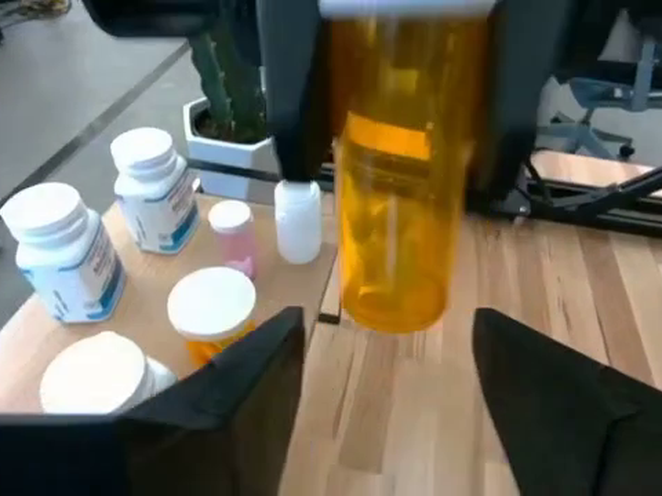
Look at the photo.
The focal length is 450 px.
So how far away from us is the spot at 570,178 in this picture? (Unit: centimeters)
The camera is 67.0 cm from the spot at 570,178.
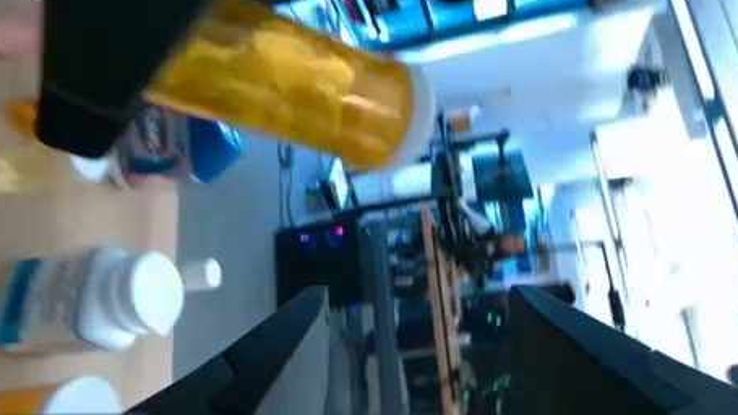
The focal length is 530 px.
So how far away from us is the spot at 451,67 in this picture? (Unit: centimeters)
The camera is 530.0 cm from the spot at 451,67.
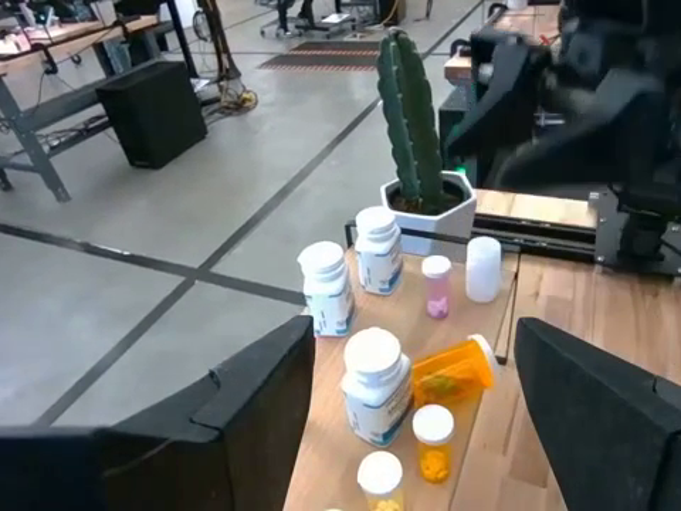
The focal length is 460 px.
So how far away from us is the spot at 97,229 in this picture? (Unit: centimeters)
The camera is 274.8 cm from the spot at 97,229.
